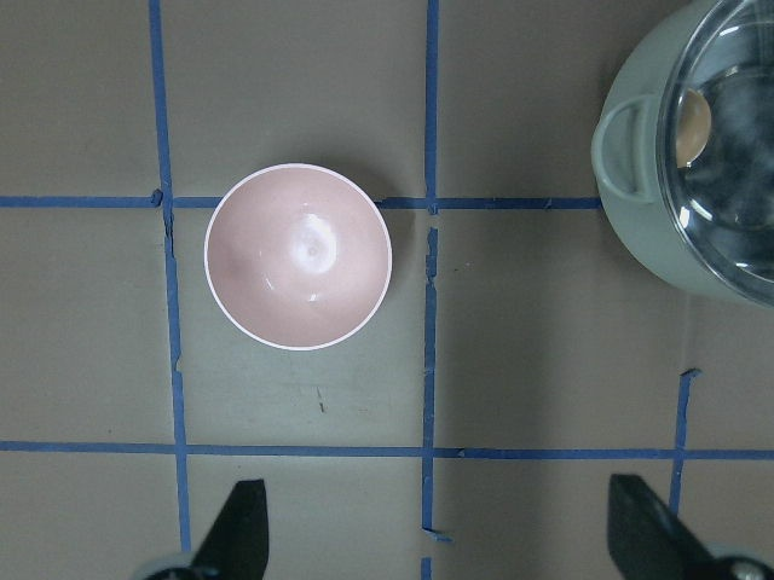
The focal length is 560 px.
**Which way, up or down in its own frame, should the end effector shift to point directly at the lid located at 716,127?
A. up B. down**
A

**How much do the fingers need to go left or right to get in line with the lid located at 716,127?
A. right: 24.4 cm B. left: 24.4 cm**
A

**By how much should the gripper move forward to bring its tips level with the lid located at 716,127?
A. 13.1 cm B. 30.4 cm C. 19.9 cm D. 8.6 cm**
B

